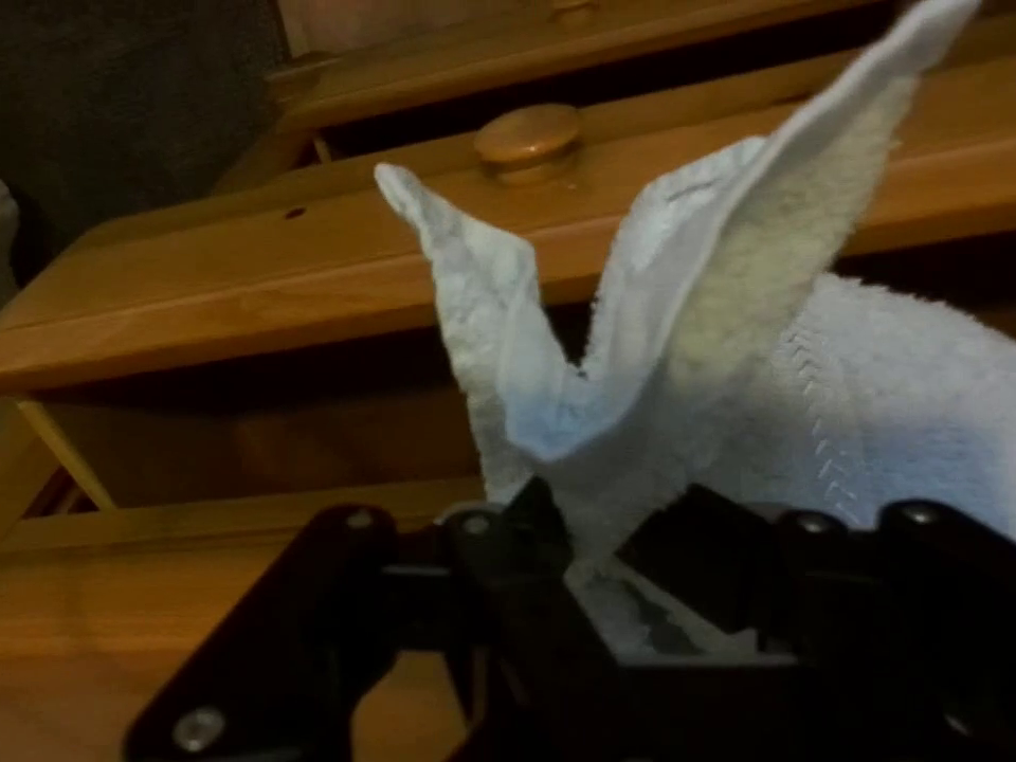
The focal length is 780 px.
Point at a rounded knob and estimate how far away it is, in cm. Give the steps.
Pixel: (527, 139)
Edge pixels: (478, 156), (579, 133)
Apparent size = sqrt((579 - 478)^2 + (156 - 133)^2) = 104 px
True size ≈ 3.9 cm
Depth = focal length * true size / apparent size = 780 * 3.9 / 104 = 29.2 cm
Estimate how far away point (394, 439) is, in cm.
50.1
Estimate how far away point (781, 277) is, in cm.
12.1
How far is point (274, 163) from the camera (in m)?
0.701
